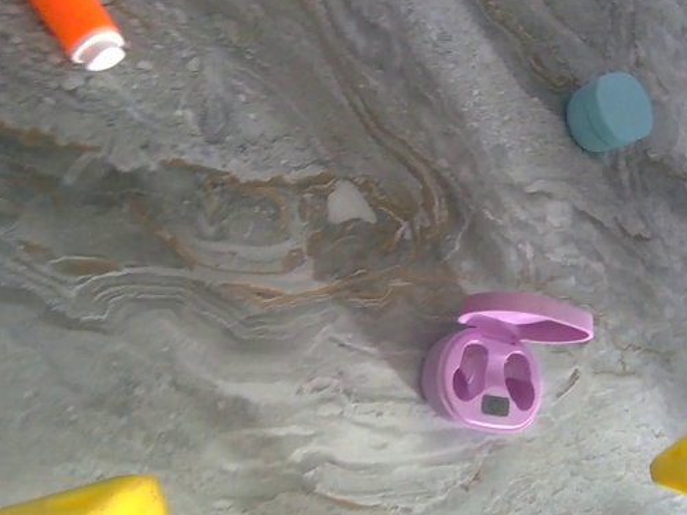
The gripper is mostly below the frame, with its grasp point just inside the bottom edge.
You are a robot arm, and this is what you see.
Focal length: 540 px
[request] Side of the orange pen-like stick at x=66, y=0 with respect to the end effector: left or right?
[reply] Looks like left.
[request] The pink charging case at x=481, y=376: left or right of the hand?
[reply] Right, I think.
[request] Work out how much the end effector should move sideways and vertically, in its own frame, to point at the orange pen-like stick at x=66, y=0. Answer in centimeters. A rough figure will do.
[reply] The gripper should go 10 centimeters left and 8 centimeters up.
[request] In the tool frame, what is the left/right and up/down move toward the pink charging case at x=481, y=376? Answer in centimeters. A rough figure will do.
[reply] To center the pink charging case at x=481, y=376 on the tool axis, the gripper moves 2 centimeters right and 5 centimeters down.
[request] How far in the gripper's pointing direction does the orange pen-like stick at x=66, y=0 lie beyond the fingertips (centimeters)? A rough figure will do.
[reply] About 10 centimeters along the axis.
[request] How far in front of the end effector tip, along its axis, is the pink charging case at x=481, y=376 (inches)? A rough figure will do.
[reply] The pink charging case at x=481, y=376: 5 inches.
